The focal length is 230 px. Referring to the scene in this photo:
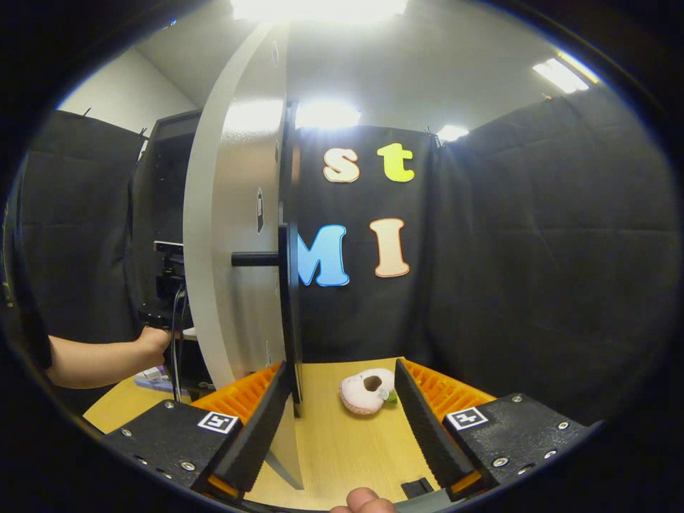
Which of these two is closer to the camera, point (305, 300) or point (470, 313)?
point (470, 313)

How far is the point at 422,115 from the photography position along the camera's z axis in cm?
117.7

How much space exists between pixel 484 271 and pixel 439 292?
0.255m

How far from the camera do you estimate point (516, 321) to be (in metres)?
0.579

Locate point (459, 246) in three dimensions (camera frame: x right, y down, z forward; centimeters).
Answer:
(51.7, -5.0, 90.6)

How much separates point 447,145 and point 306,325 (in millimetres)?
1283

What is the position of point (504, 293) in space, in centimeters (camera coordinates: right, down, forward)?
(58.2, 14.7, 65.9)

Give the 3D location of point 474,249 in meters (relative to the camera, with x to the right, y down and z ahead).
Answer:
(0.546, -0.035, 0.826)

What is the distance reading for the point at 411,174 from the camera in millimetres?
1090

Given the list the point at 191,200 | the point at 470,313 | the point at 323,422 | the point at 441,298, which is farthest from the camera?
the point at 441,298

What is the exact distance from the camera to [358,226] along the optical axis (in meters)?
1.021

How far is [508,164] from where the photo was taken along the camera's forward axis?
2.179 feet

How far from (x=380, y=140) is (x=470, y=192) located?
1.941ft

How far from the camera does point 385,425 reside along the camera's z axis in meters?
0.451

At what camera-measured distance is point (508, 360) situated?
0.553 m

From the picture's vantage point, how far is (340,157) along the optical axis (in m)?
1.065

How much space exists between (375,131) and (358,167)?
0.330 m

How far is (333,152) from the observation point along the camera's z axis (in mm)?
1068

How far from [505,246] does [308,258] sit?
2.637 ft

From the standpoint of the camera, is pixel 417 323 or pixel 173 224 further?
pixel 417 323

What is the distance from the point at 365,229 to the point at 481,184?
586 mm

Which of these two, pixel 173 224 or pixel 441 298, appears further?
pixel 441 298

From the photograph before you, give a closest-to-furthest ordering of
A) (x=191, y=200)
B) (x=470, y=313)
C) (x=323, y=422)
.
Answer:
(x=191, y=200), (x=323, y=422), (x=470, y=313)
